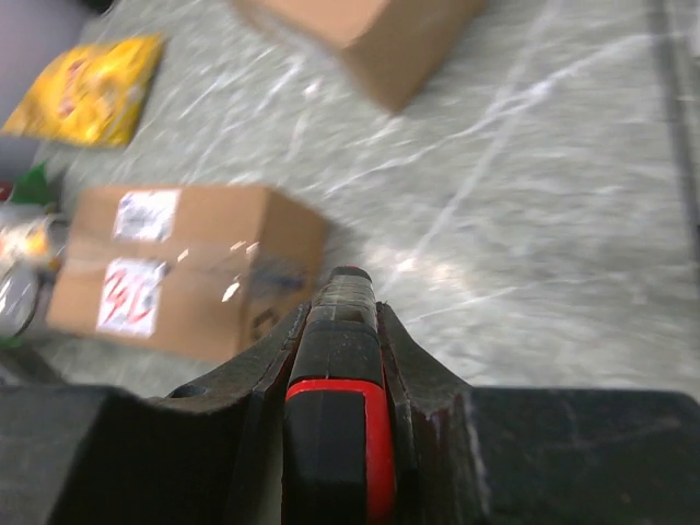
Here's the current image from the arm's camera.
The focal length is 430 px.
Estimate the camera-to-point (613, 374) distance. 298 mm.
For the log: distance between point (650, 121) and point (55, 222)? 659 mm.
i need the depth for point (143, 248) 383 mm.
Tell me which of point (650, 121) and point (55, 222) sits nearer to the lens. Point (650, 121).
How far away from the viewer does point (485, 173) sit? 366 mm.
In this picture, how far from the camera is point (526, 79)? 366 mm.
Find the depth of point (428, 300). 366 mm.
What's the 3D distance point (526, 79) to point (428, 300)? 208 mm.
